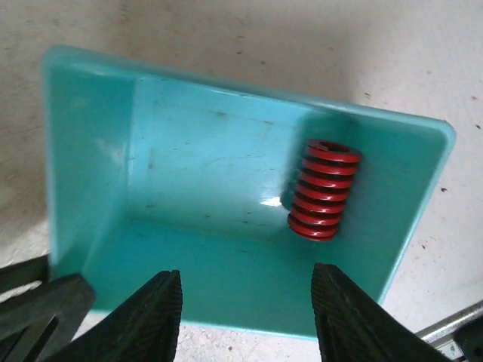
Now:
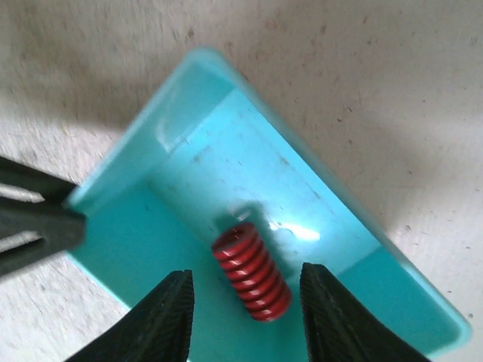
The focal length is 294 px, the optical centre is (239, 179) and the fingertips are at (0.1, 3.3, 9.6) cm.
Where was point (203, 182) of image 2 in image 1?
[171, 182]
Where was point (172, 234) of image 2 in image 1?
[178, 241]
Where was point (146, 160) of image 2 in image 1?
[106, 195]
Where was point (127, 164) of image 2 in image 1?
[83, 207]
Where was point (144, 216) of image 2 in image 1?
[144, 243]
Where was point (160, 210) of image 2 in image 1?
[155, 230]
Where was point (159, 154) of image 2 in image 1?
[116, 184]
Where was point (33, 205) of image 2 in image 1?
[31, 292]
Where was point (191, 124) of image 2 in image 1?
[124, 139]
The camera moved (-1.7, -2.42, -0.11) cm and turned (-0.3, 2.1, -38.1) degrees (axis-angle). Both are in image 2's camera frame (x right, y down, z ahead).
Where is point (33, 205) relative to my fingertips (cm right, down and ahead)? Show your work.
In image 1: (31, 292)
Lens distortion: small
Corrected for the turn = (31, 292) rotated by (0.3, -2.1, 38.1) degrees = (-11, 133)
Parallax in y = 133 - 205 = -72 px
Pixels from centre = 133 - 179 = -46 px
Depth = (focal length * move down - pixels from centre * move ahead) / parallax = (294 * (-2.42) - (-46) * (-0.11)) / (-72) = (-711.48 - 5.06) / (-72) = -716.54 / (-72) = 10.0 cm
Right of the camera = (x - centre x) * depth / focal length = (33 - 239) * 10.0 / 294 = -7.0 cm
Down from the camera = (y - centre y) * depth / focal length = (205 - 179) * 10.0 / 294 = 0.9 cm
Offset = (right, down, depth) - fingertips = (-7.0, 0.9, 10.0) - (0.1, 3.3, 9.6) = (-7.1, -2.4, 0.4) cm
Between the fingers? no
